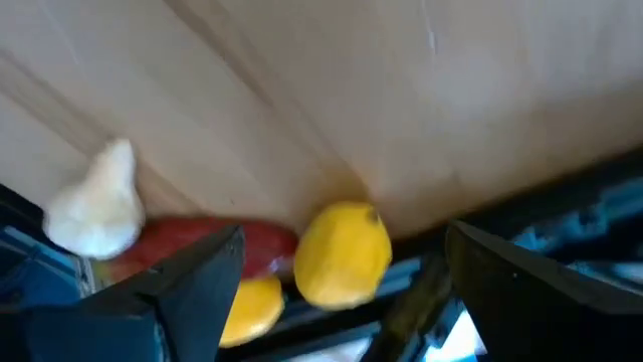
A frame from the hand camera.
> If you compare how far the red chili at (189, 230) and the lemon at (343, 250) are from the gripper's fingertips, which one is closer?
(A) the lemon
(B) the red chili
(A) the lemon
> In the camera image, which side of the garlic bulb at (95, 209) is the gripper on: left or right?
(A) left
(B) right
(B) right
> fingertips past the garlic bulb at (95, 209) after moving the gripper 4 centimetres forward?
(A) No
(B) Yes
(A) No
